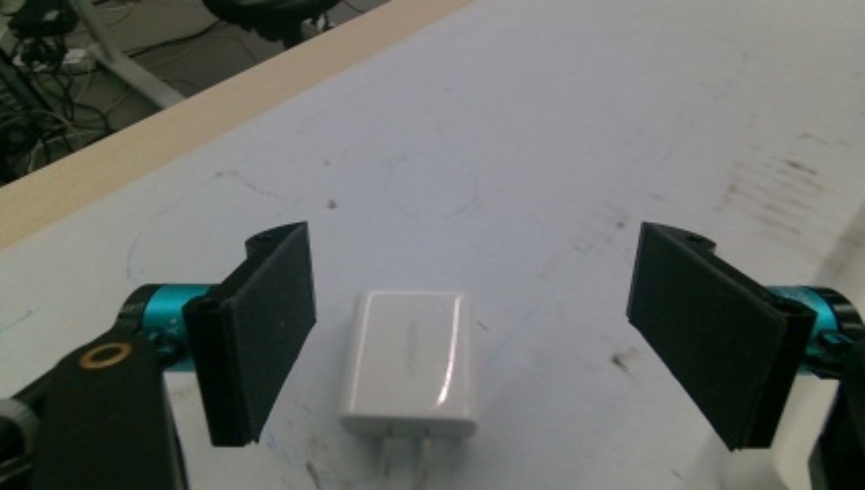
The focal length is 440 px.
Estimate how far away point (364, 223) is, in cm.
22.6
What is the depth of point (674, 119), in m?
0.280
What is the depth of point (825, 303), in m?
0.078
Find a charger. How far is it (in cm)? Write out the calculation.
Position in the image: (409, 366)
Endpoints: (407, 428), (411, 292)
Size in the image = sqrt((411 - 407)**2 + (428 - 292)**2) = 136 px
True size ~ 4.9 cm
Distance from the camera = focal length * true size / size in the image = 440 * 4.9 / 136 = 15.9 cm
